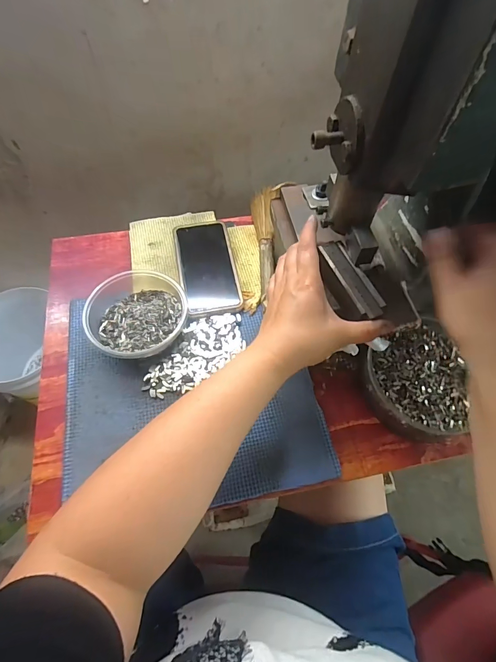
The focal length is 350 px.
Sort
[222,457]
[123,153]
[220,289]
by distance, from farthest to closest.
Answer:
[123,153] > [220,289] > [222,457]

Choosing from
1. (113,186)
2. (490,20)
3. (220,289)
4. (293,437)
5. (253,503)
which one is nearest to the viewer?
(490,20)

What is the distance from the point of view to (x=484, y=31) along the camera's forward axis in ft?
0.569

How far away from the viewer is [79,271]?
50.2 cm

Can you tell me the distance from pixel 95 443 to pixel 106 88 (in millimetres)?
512

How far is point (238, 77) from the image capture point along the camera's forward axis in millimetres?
524

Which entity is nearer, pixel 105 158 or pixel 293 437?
pixel 293 437

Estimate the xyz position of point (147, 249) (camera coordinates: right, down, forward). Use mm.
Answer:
(-145, -118, 509)

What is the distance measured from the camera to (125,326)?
1.372ft

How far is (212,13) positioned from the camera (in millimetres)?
460

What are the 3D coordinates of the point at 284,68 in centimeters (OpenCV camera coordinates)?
(5.3, -38.0, 51.1)

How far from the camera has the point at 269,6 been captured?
45.3 cm

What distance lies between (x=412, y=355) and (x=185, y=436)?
0.892ft

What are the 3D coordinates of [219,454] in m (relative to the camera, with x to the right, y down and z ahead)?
(-0.023, 0.099, 0.284)

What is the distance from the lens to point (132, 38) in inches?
18.71

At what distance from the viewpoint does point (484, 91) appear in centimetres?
19.4

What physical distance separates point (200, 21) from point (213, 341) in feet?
1.390

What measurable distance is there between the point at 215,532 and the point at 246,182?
907 millimetres

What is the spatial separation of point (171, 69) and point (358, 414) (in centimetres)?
53.7

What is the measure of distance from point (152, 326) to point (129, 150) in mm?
397

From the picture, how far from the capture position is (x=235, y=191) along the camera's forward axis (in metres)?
0.686

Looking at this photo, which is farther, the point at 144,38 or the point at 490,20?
the point at 144,38
